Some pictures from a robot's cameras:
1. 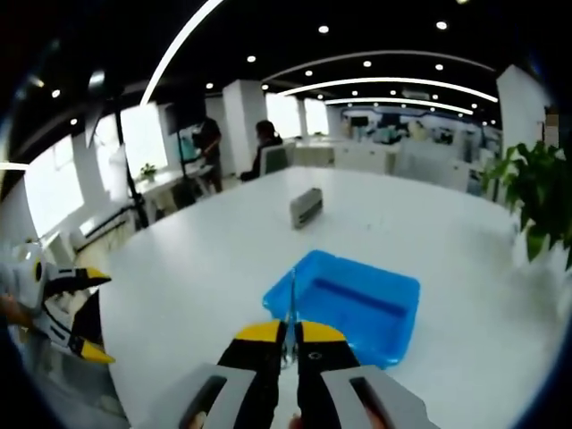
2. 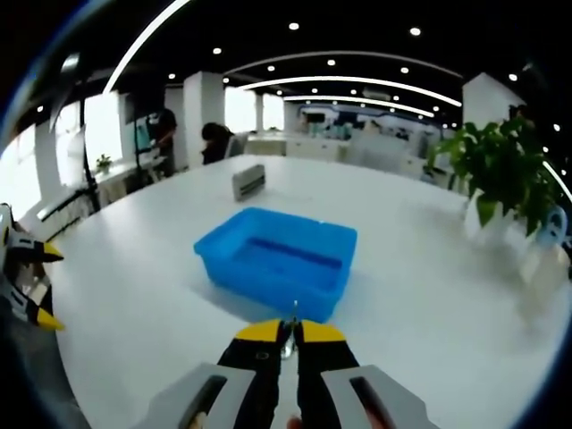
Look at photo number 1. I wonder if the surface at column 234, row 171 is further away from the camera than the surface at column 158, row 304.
Yes.
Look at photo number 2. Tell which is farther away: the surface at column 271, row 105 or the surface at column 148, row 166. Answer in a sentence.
Of the two, the surface at column 271, row 105 and the surface at column 148, row 166, the farther is the surface at column 271, row 105.
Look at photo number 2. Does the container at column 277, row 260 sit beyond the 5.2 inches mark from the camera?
Yes.
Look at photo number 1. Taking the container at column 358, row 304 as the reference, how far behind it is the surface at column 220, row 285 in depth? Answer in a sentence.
How much farther the surface at column 220, row 285 is than the container at column 358, row 304 from the camera: 2.7 inches.
